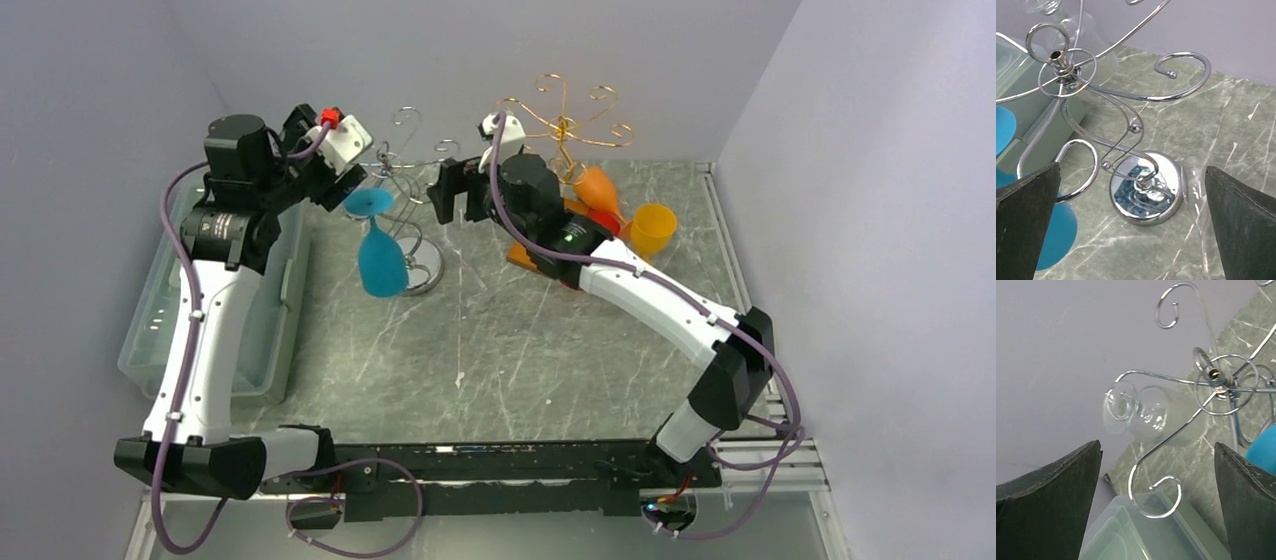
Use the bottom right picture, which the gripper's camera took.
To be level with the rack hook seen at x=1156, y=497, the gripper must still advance 0.107 m.
